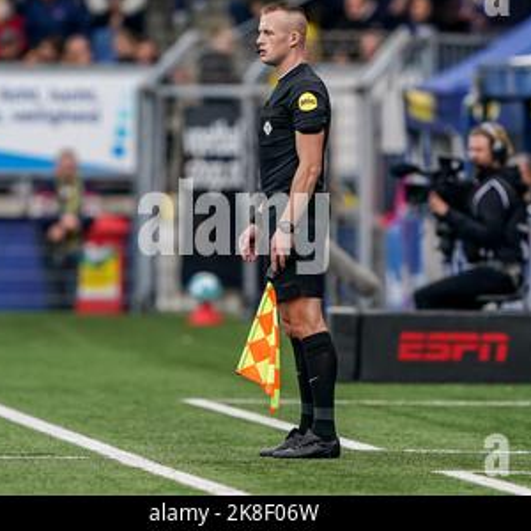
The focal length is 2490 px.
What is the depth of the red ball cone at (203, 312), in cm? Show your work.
Endpoints: (187, 317), (223, 317)
Real size ≈ 35.6 cm
Size in pixels = 223 - 187 = 36 px
Depth = focal length · real size / size in pixels = 2490 · 35.6 / 36 = 2462.3 cm
